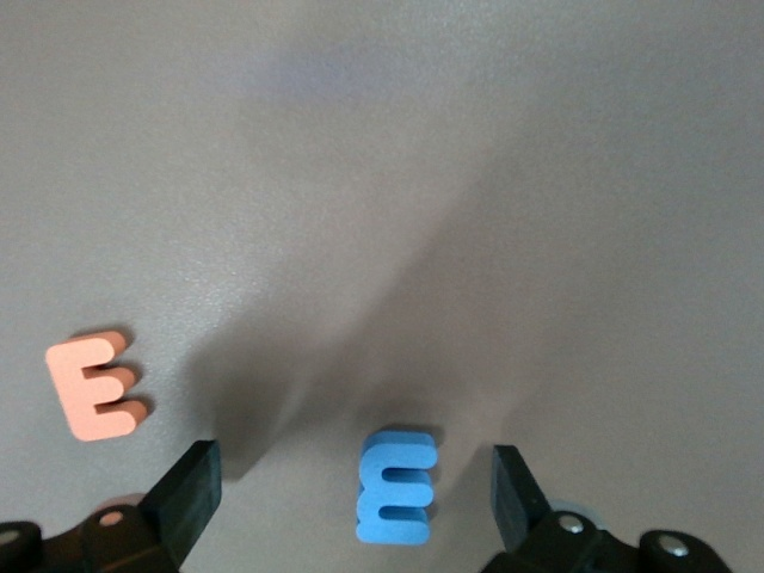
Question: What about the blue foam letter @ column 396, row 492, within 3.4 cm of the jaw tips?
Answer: Yes.

